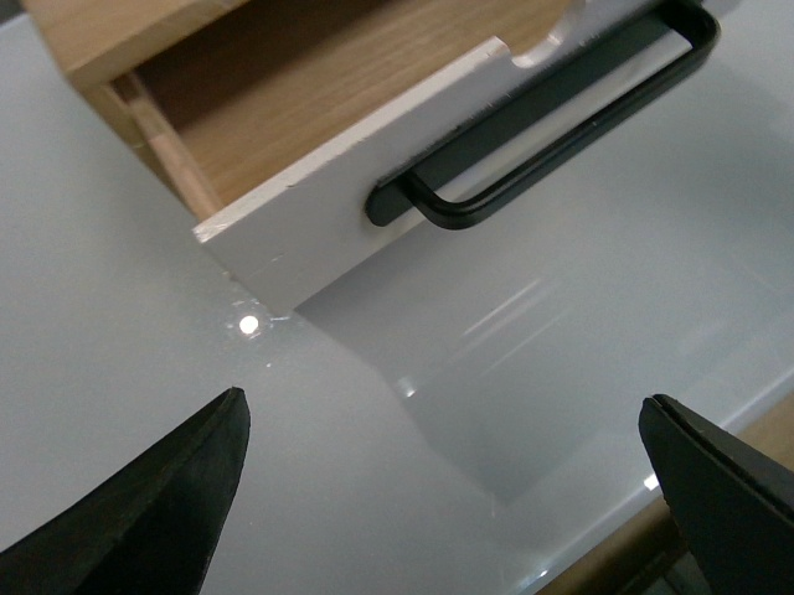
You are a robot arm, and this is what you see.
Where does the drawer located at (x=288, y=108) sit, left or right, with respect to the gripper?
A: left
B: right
A
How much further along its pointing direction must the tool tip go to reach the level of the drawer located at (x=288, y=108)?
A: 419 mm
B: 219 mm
B
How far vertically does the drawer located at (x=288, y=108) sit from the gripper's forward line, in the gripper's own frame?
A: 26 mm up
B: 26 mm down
A
